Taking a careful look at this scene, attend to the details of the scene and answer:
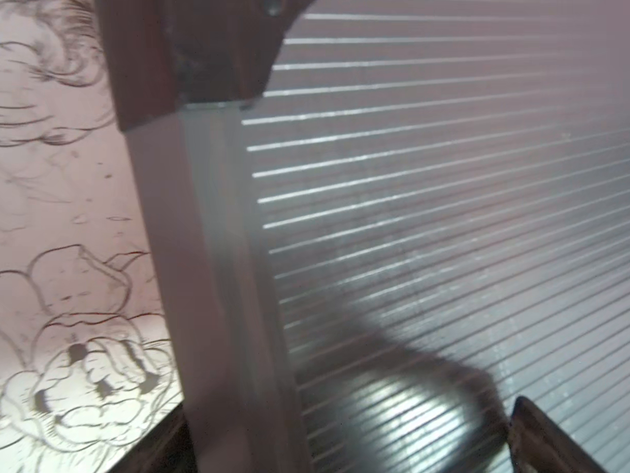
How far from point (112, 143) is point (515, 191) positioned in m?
0.15

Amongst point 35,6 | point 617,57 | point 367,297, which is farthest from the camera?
point 35,6

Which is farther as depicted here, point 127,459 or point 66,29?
point 66,29

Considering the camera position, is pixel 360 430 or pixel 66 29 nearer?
pixel 360 430

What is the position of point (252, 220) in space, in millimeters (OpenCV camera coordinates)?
(-11, -3, 67)

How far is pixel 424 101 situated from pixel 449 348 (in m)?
0.06

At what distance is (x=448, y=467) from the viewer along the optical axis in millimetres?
85

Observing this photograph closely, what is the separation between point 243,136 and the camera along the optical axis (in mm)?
66

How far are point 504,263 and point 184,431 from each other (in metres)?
0.09

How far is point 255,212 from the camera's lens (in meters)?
0.07

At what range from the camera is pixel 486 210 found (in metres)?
0.09

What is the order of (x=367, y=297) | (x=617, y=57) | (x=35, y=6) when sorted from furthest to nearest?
(x=35, y=6) > (x=617, y=57) > (x=367, y=297)

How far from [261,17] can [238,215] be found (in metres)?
0.04

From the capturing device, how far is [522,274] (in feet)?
0.30

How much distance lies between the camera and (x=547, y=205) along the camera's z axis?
95 mm

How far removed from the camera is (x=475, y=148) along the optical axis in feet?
0.28

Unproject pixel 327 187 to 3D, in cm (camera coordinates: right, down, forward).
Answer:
(0.3, -1.0, 7.3)

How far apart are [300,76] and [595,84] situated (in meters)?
0.10

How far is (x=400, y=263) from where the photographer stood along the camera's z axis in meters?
0.08

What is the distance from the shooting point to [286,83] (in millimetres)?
69

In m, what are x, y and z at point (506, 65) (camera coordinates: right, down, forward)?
(0.053, -0.045, 0.089)

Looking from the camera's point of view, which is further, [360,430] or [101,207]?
[101,207]

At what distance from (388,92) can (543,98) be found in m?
0.05
